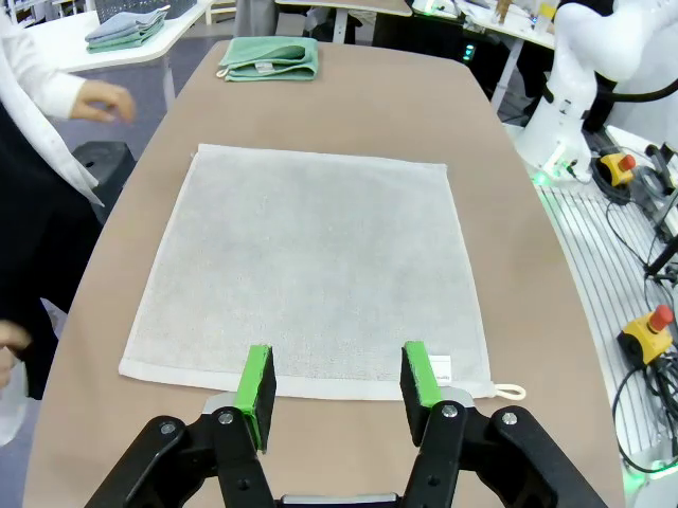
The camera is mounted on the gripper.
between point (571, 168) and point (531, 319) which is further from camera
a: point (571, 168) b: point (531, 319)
a
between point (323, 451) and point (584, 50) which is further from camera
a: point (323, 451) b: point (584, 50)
b
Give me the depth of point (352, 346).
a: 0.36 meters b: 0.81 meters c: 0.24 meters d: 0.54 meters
a
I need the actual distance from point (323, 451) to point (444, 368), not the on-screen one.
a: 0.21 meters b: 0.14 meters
b
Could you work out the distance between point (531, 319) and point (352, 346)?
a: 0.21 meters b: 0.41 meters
a
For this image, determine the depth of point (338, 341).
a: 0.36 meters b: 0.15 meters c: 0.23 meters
a
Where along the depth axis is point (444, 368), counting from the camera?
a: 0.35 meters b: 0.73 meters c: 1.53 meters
a
